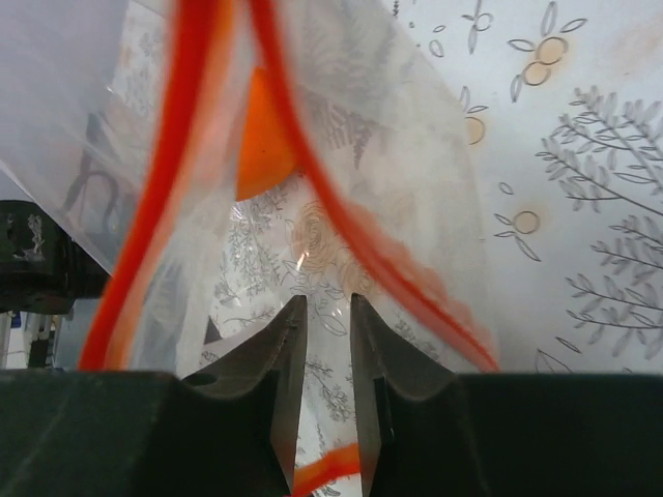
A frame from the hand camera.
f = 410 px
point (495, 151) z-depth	0.150 meters.
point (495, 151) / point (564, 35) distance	0.042 meters.
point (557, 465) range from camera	0.030 meters.
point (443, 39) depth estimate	0.168 meters.
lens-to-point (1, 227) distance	0.305 meters.
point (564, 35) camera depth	0.134 meters.
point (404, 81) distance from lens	0.182 meters.
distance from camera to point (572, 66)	0.132 meters.
